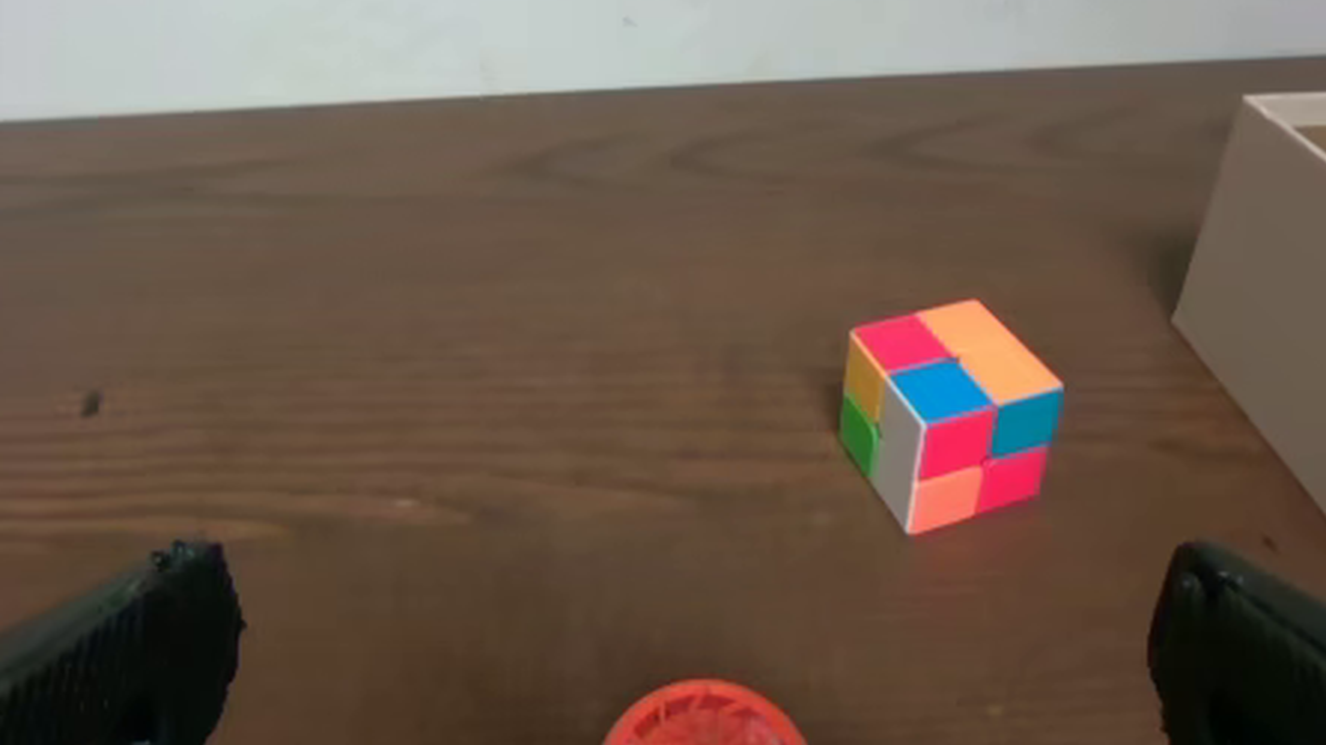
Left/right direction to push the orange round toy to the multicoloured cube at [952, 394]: right.
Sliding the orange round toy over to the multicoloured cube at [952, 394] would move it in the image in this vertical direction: up.
